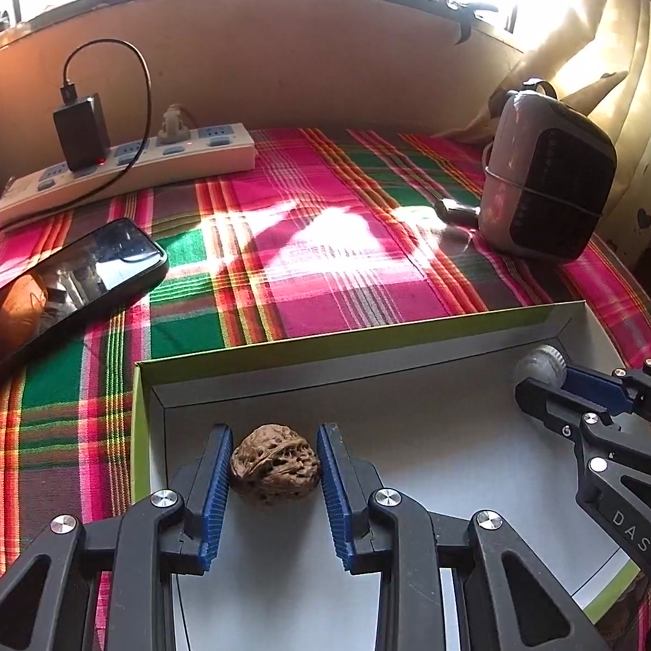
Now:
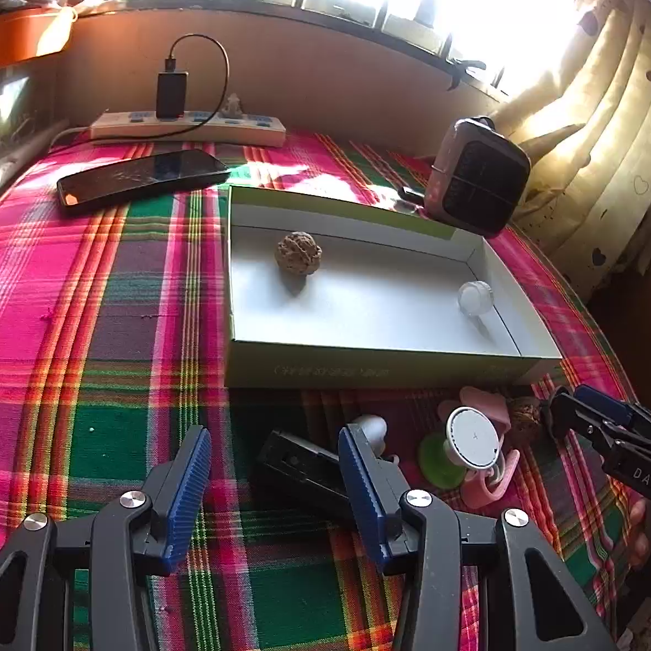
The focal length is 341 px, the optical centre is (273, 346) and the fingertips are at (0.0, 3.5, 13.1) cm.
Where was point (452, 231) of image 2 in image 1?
[548, 311]
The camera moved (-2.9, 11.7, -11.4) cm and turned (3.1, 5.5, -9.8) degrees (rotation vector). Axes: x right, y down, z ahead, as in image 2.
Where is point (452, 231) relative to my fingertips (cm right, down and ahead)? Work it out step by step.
Same point in image 1: (548, 311)
Lens distortion: too large to triangulate
Depth by eye: about 26.5 cm
Right of the camera: about 16.2 cm
Down from the camera: about -10.4 cm
From the fingertips = (right, down, depth) - fingertips = (16.2, -10.4, 26.5) - (0.0, 3.5, 13.1) = (16.2, -13.9, 13.4) cm
Between the fingers? no
